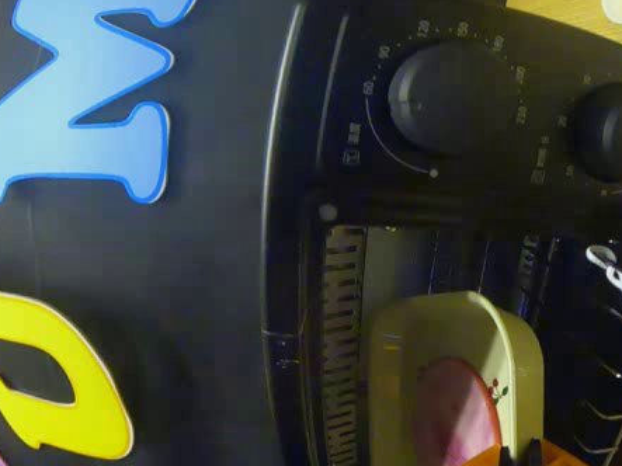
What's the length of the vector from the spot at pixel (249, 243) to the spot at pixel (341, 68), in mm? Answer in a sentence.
The direct distance between the spot at pixel (249, 243) and the spot at pixel (341, 68) works out to 372 mm.

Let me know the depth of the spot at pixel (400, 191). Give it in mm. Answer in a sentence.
The spot at pixel (400, 191) has a depth from the camera of 131 mm.

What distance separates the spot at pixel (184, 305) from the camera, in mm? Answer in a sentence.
The spot at pixel (184, 305) appears at a camera distance of 492 mm.

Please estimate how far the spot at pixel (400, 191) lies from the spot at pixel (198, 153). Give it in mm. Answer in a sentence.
The spot at pixel (400, 191) and the spot at pixel (198, 153) sit about 368 mm from each other.

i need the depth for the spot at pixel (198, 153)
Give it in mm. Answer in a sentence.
From the viewpoint of this photo, the spot at pixel (198, 153) is 459 mm away.

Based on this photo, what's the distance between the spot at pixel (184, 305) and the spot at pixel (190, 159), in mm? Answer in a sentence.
The spot at pixel (190, 159) lies at a distance from the spot at pixel (184, 305) of about 174 mm.

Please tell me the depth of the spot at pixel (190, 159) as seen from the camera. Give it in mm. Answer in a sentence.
From the viewpoint of this photo, the spot at pixel (190, 159) is 461 mm away.

